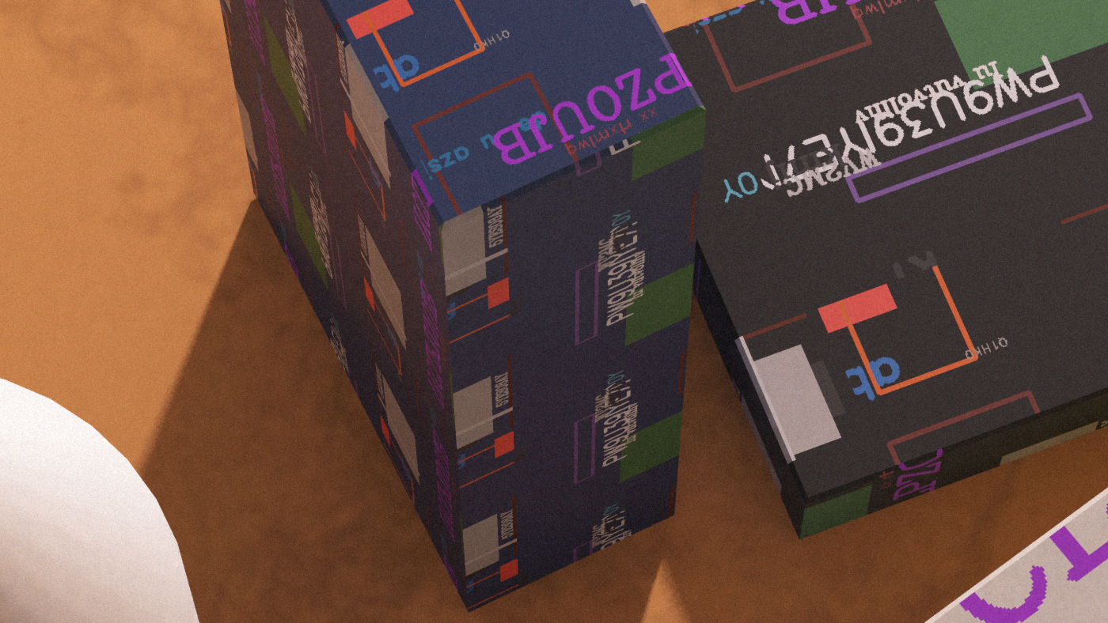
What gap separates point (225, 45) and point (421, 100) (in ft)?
0.660

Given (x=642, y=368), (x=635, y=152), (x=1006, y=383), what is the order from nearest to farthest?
(x=635, y=152), (x=642, y=368), (x=1006, y=383)

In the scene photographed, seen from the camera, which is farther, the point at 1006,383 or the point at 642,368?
the point at 1006,383

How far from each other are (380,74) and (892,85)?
0.617ft

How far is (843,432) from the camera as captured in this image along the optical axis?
0.715 m

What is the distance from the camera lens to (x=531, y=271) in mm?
592

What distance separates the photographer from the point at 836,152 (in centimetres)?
73.4

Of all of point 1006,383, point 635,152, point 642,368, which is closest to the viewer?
point 635,152

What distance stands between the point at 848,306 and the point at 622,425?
0.220 ft

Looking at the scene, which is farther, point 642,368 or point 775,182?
point 775,182

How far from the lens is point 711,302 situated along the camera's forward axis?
73.1cm

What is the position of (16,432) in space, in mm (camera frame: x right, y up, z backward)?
(-66, -15, -512)

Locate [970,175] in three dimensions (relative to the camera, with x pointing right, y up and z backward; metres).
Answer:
(0.073, 0.024, -0.733)

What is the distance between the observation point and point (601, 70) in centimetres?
57.0

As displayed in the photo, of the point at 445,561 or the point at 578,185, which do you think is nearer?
the point at 578,185

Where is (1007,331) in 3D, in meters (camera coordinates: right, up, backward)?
(0.078, -0.003, -0.722)

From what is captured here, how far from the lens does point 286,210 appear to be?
0.719m

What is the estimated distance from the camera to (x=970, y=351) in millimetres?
721

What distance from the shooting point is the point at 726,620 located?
2.379ft

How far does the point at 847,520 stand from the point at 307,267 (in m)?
0.104

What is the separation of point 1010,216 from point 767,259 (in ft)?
0.142

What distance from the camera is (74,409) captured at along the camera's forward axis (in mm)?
739

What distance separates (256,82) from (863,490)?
0.127m
